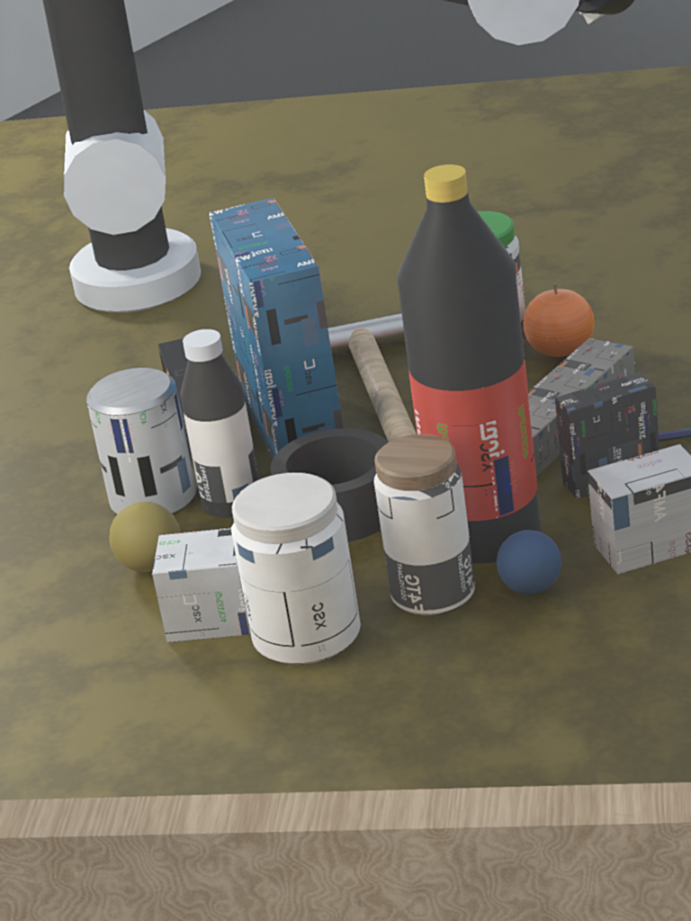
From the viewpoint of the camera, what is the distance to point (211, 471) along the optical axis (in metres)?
1.723

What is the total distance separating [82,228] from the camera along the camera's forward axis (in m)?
2.290

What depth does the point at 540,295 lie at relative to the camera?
1.892 metres

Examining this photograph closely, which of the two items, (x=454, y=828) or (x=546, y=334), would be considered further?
(x=546, y=334)

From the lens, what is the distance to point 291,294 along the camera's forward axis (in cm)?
170.6

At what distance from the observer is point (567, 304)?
1873 mm

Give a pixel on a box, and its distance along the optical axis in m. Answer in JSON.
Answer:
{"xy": [605, 427], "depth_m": 1.676}

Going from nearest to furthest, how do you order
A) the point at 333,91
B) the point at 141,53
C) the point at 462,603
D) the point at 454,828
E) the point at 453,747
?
the point at 454,828
the point at 453,747
the point at 462,603
the point at 333,91
the point at 141,53

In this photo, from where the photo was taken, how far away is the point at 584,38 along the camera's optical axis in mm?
5100

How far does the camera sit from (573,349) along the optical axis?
188.3cm

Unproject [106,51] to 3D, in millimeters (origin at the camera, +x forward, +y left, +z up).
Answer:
(1989, 226, 386)

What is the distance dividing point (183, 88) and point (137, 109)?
3185 millimetres

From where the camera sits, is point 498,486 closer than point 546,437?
Yes

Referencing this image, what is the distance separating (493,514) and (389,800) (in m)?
0.908

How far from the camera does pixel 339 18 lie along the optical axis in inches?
214.70

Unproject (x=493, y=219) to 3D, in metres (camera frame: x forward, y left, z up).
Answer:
(1.885, -0.133, 0.215)

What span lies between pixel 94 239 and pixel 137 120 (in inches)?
5.32

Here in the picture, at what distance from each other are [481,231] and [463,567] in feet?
0.822
